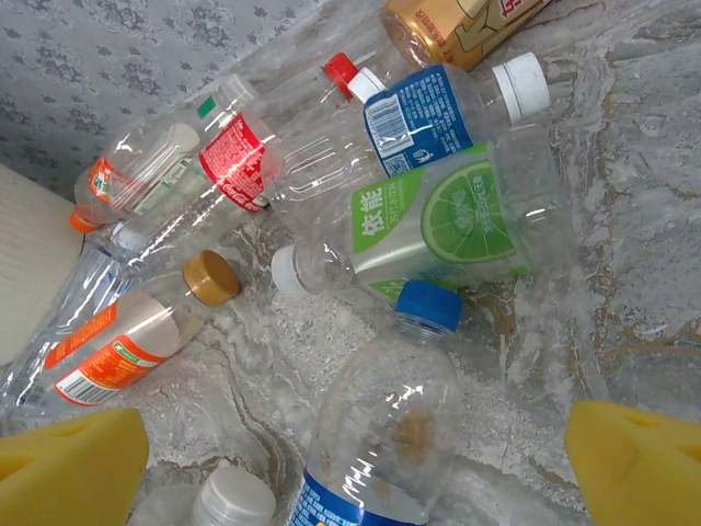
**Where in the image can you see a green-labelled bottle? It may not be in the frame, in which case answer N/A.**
(449, 218)

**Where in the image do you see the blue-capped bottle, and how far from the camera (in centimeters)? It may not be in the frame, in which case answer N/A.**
(383, 427), 17.5 centimeters

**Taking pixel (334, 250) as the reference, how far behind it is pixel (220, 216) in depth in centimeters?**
13.8 centimeters

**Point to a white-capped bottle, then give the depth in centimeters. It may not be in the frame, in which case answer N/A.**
(433, 109), 21.0 centimeters

